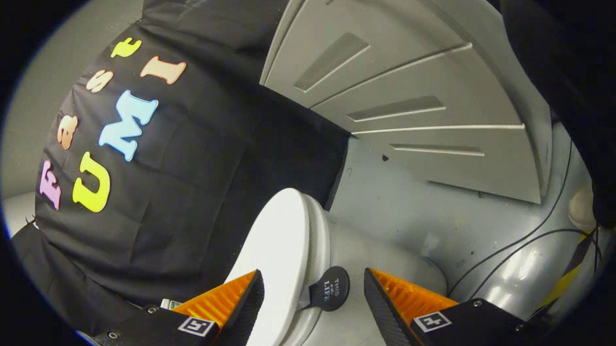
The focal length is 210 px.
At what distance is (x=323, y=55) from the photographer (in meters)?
0.209

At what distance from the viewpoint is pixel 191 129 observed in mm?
944

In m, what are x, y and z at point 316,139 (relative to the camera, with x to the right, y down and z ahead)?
(0.046, -0.218, 1.218)

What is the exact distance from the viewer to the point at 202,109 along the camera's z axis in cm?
96.8

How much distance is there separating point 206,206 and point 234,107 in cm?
59.9

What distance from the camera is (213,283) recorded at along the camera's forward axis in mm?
914

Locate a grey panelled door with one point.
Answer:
(408, 89)

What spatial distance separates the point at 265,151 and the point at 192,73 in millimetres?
678

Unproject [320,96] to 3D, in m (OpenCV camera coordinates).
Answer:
(0.019, -0.147, 0.335)

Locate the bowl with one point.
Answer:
[388, 266]

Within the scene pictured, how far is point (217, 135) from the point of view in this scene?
995 millimetres

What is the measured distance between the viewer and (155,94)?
86.6 centimetres

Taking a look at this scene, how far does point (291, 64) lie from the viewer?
0.267 metres

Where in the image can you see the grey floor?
(441, 213)

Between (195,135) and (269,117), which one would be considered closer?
(195,135)

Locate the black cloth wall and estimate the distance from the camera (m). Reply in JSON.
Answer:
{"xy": [179, 200], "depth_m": 0.901}

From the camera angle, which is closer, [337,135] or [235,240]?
[235,240]

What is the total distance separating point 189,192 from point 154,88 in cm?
69.6

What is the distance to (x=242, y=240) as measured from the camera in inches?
39.50

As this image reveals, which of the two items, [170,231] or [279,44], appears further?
[170,231]

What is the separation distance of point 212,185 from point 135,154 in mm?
470
